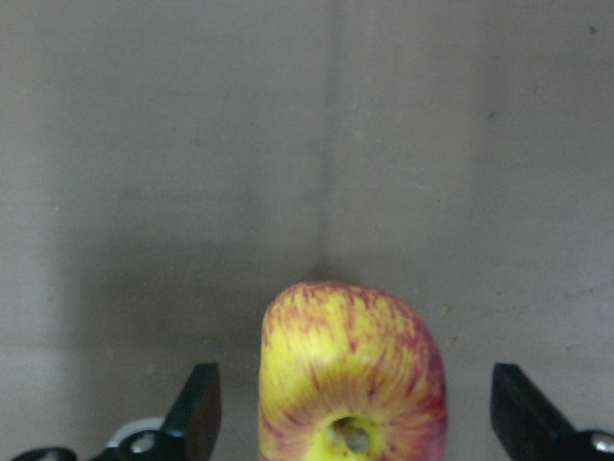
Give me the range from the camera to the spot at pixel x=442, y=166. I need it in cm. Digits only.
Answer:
17.5
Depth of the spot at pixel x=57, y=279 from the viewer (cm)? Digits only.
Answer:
17.6
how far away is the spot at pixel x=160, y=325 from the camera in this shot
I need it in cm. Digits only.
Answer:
18.0
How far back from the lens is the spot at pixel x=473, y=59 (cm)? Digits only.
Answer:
16.9
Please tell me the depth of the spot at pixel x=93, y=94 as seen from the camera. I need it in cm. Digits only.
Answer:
16.8
